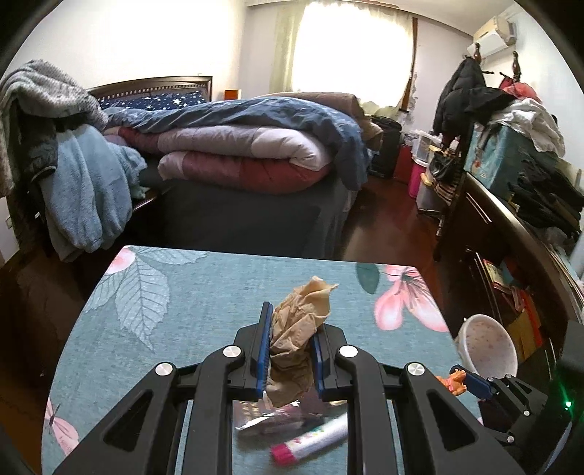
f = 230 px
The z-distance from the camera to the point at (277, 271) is 35 cm.
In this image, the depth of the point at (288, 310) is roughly 10 cm.
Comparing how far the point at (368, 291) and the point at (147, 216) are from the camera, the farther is the point at (147, 216).
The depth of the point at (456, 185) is 129 cm.
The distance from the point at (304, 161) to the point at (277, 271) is 26 cm.
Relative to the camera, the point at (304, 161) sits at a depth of 46 cm.
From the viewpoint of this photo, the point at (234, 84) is 258 cm away.
